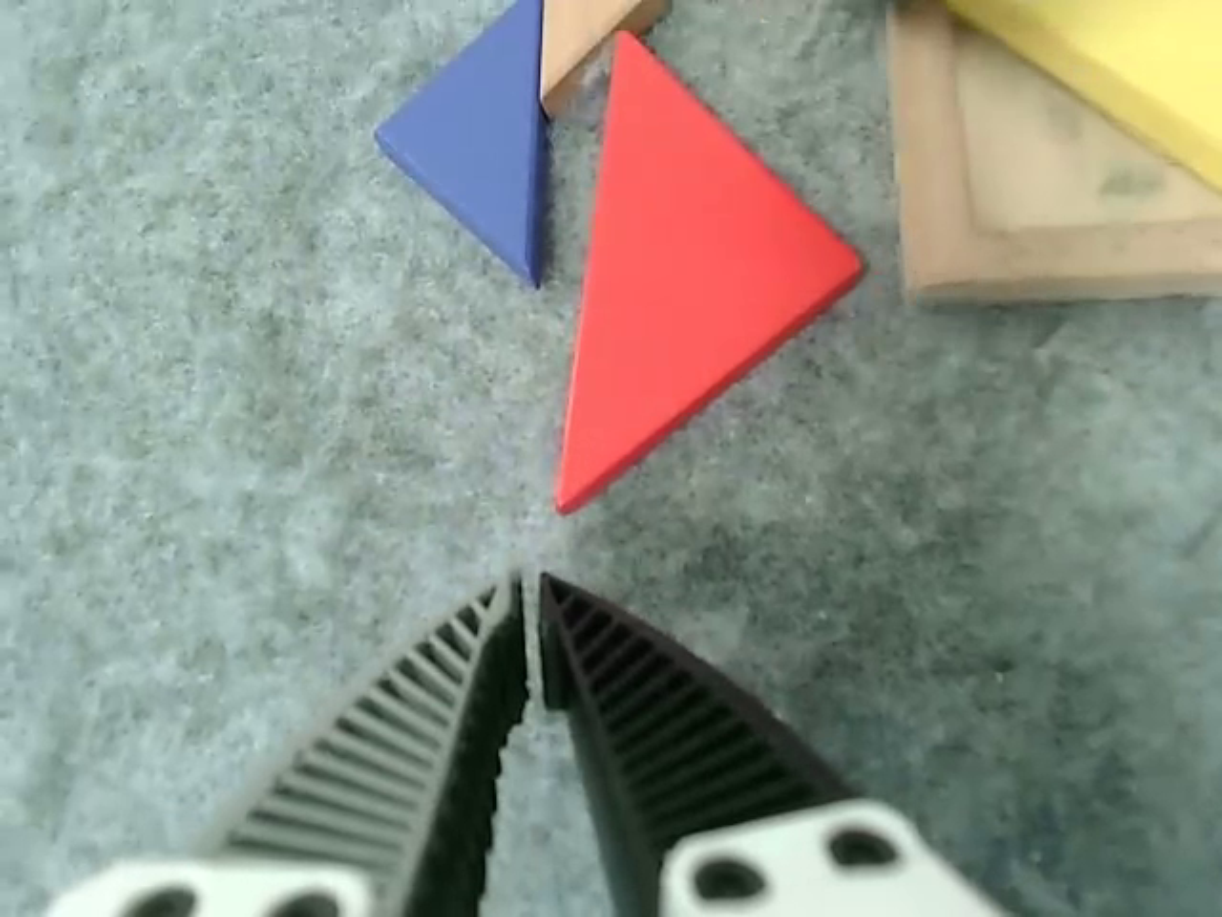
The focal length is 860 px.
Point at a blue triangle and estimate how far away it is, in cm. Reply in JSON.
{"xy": [468, 138], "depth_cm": 16.8}
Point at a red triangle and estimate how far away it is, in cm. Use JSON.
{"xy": [711, 266], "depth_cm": 15.3}
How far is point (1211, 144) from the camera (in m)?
0.142
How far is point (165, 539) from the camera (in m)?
0.168
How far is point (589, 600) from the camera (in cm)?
12.2
